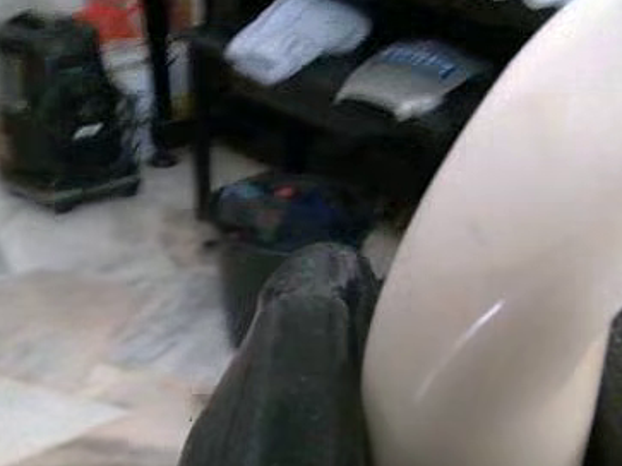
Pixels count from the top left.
Which lies at the greater depth: the point at (100, 420) or the point at (252, 350)?
A: the point at (252, 350)
B: the point at (100, 420)
B
Is the point at (398, 353) at less than 14 cm from the camera?
A: Yes
B: No
A
I'd like the distance from the camera to the point at (389, 379).
A: 29 cm
B: 6 cm
C: 13 cm
B
Work out how far the point at (374, 441) is from the camera's viewpoint.
A: 3 cm
B: 6 cm
B
The point at (403, 261) is how far from the camera?
A: 4 cm
B: 6 cm
B
